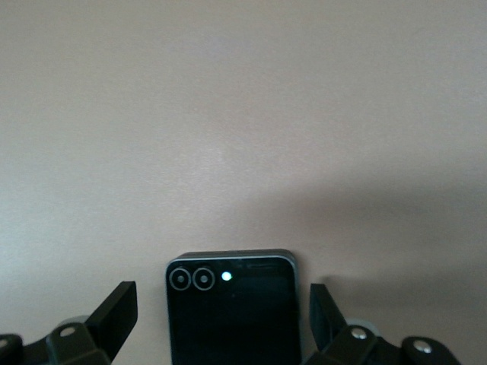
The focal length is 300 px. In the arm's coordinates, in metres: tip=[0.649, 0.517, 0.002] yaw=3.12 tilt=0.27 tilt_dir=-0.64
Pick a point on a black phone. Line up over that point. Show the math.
Black phone: at (233, 308)
Spot straight below the gripper: (226, 290)
Offset right in the picture ~ 0.006 m
Offset up in the picture ~ -0.007 m
Picture right, in the arm's axes = (cos(yaw), sin(yaw)) = (cos(3.12), sin(3.12)) = (-1.000, 0.022)
Picture up, in the arm's axes = (-sin(yaw), cos(yaw)) = (-0.022, -1.000)
Move = offset right * picture right + offset up * picture up = 0.006 * (-1.000, 0.022) + (-0.007) * (-0.022, -1.000) = (-0.006, 0.007) m
Goal = tip + move = (0.649, 0.517) + (-0.006, 0.007) = (0.643, 0.524) m
Distance to move = sqrt((-0.006)**2 + 0.007**2) = 0.009 m
Already lined up (within 0.02 m)? 0.009 < 0.02, so yes
